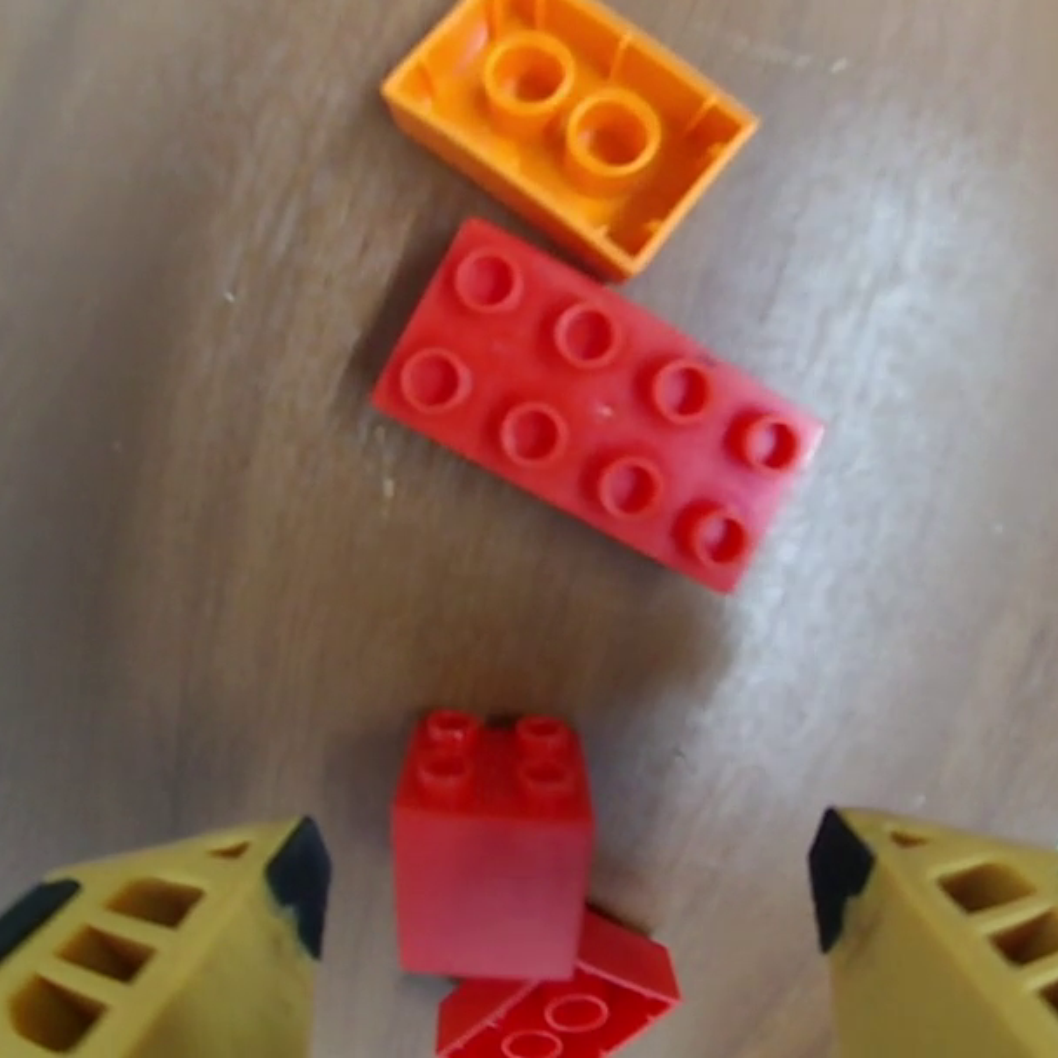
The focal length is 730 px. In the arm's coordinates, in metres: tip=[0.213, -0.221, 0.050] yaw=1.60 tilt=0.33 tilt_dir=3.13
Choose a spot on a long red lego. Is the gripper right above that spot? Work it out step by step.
Long red lego: at (599, 427)
Where the gripper would land: (563, 816)
Error right in the picture ≈ 0.006 m
Error up in the picture ≈ 0.057 m
Picture right, in the arm's axes = (cos(yaw), sin(yaw)) = (cos(1.60), sin(1.60)) = (-0.029, 1.000)
Picture up, in the arm's axes = (-sin(yaw), cos(yaw)) = (-1.000, -0.029)
Move = error right * picture right + error up * picture up = 0.006 * (-0.029, 1.000) + 0.057 * (-1.000, -0.029) = (-0.057, 0.004) m
New position = tip + move = (0.213, -0.221) + (-0.057, 0.004) = (0.156, -0.217) m
Distance to move = sqrt((-0.057)^2 + 0.004^2) = 0.057 m
Lined up (within 0.02 m)? 0.057 >= 0.02, so no
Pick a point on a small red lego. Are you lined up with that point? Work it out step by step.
Small red lego: at (493, 853)
Where the gripper would land: (563, 816)
Error right in the picture ≈ -0.010 m
Error up in the picture ≈ -0.006 m
Picture right, in the arm's axes = (cos(yaw), sin(yaw)) = (cos(1.60), sin(1.60)) = (-0.029, 1.000)
Picture up, in the arm's axes = (-sin(yaw), cos(yaw)) = (-1.000, -0.029)
Move = error right * picture right + error up * picture up = -0.010 * (-0.029, 1.000) + (-0.006) * (-1.000, -0.029) = (0.006, -0.010) m
New position = tip + move = (0.213, -0.221) + (0.006, -0.010) = (0.219, -0.231) m
Distance to move = sqrt(0.006^2 + (-0.010)^2) = 0.012 m
Lined up (within 0.02 m)? 0.012 < 0.02, so yes
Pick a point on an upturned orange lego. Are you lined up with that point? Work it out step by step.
Upturned orange lego: at (571, 124)
Where the gripper would land: (563, 816)
Error right in the picture ≈ 0.001 m
Error up in the picture ≈ 0.101 m
Picture right, in the arm's axes = (cos(yaw), sin(yaw)) = (cos(1.60), sin(1.60)) = (-0.029, 1.000)
Picture up, in the arm's axes = (-sin(yaw), cos(yaw)) = (-1.000, -0.029)
Move = error right * picture right + error up * picture up = 0.001 * (-0.029, 1.000) + 0.101 * (-1.000, -0.029) = (-0.101, -0.002) m
New position = tip + move = (0.213, -0.221) + (-0.101, -0.002) = (0.112, -0.223) m
Distance to move = sqrt((-0.101)^2 + (-0.002)^2) = 0.101 m
Lined up (within 0.02 m)? 0.101 >= 0.02, so no
